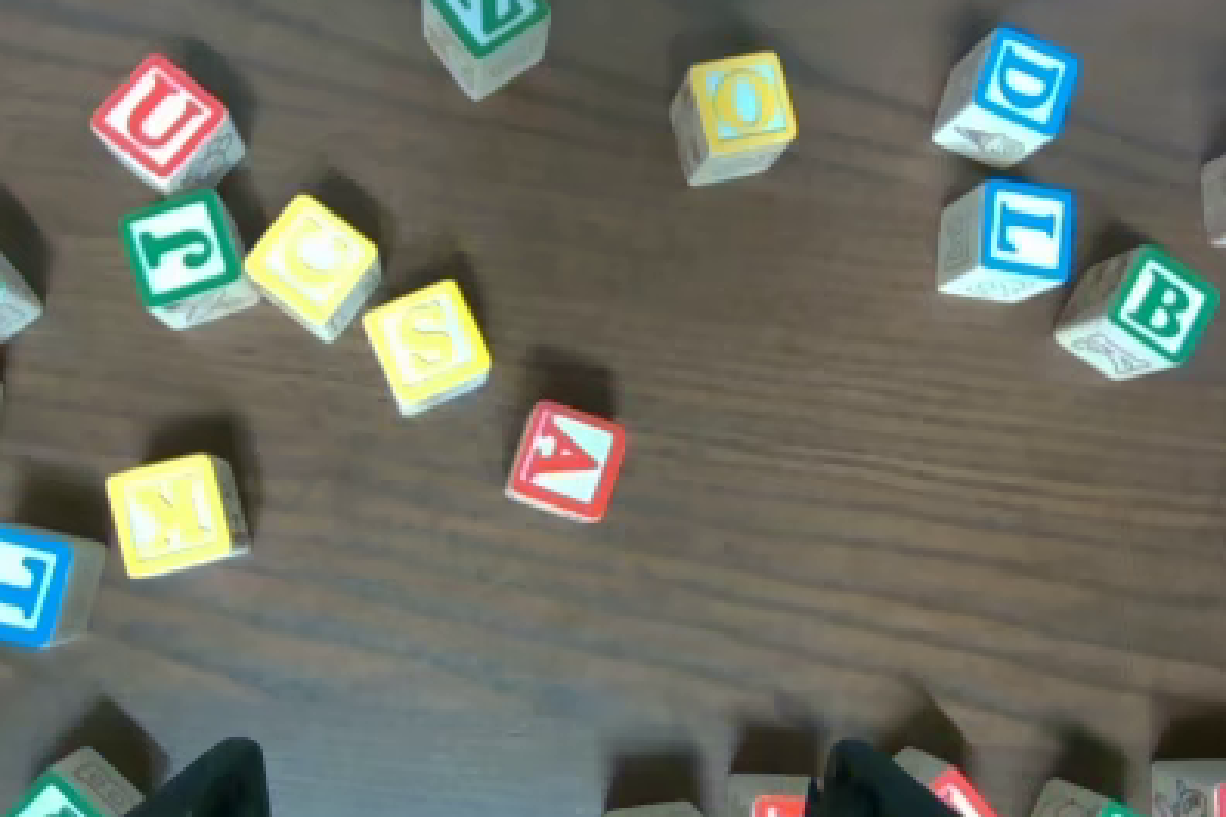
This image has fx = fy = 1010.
Reading the picture as a north-up map, is the red-rimmed cube at <565, 459> further south than the block at <487, 13>?
Answer: Yes
Reading the image from its top edge downward, does the red-rimmed cube at <565, 459> come before the block at <487, 13>?
Answer: No
